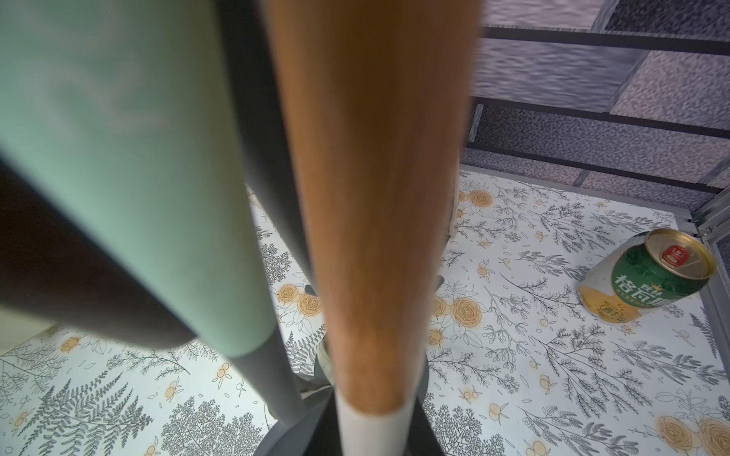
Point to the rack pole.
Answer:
(272,178)

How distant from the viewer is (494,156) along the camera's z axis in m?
0.52

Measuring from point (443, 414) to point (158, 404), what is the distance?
0.34 meters

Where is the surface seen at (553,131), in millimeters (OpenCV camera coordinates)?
(321, -161, 445)

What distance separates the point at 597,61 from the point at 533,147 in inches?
5.55

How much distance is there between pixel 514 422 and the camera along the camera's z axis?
0.28 metres

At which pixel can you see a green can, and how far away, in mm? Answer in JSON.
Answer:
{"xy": [647, 276], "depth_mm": 261}

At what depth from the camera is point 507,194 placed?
466 mm

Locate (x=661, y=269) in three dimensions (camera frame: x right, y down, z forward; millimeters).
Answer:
(291, 37, 253)

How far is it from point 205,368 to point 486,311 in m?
0.38

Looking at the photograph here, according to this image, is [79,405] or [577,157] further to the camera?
[577,157]

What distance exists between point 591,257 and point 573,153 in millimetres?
184

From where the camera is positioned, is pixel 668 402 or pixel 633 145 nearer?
pixel 668 402

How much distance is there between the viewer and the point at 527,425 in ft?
0.91

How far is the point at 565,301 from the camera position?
35.2 centimetres

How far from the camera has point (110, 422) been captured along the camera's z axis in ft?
0.99

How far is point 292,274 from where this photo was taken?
1.315ft

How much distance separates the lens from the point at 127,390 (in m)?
0.32
